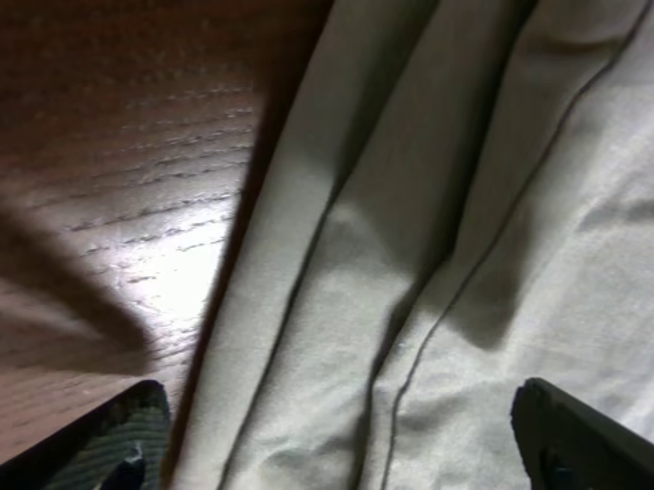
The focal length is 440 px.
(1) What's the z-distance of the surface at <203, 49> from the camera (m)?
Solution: 0.073 metres
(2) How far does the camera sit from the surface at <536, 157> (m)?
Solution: 0.096 metres
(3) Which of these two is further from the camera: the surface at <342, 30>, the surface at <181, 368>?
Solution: The surface at <181, 368>
